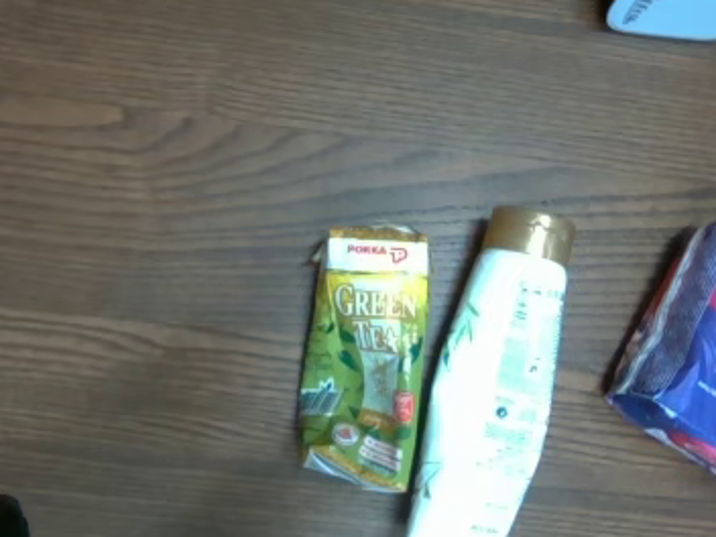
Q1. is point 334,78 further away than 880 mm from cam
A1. no

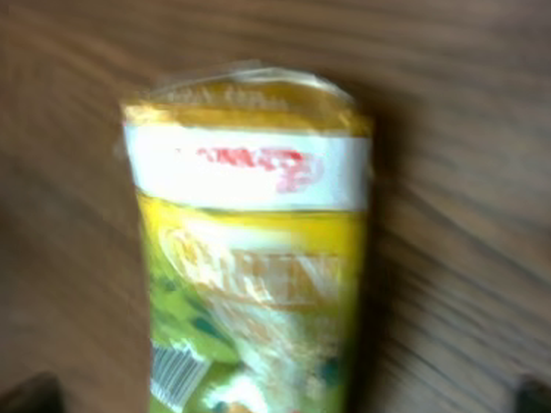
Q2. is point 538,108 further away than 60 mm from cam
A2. yes

